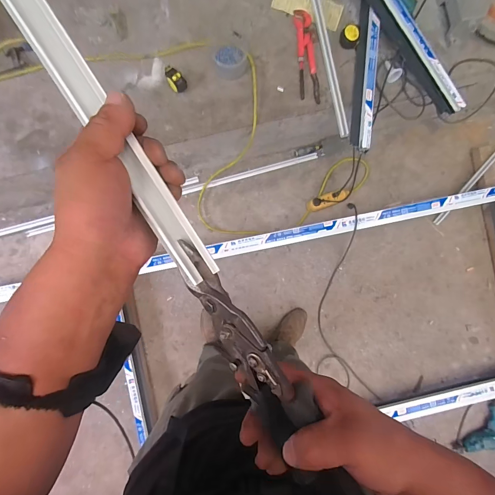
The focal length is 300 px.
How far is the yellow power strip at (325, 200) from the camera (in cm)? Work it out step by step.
Edges: (306, 208), (350, 191)
Actual size ~ 18.1 cm
Apparent size = sqrt((350 - 306)**2 + (208 - 191)**2) = 47 px
Distance from the camera = focal length * actual size / apparent size = 300 * 18.1 / 47 = 115.5 cm
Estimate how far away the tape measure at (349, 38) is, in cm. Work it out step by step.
Edges: (349, 23), (349, 49)
Actual size ~ 7.8 cm
Apparent size = 49 - 23 = 26 px
Distance from the camera = focal length * actual size / apparent size = 300 * 7.8 / 26 = 90.0 cm
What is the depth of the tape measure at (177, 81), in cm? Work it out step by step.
Edges: (166, 66), (184, 92)
Actual size ~ 8.8 cm
Apparent size = sqrt((184 - 166)**2 + (92 - 66)**2) = 32 px
Distance from the camera = focal length * actual size / apparent size = 300 * 8.8 / 32 = 82.5 cm
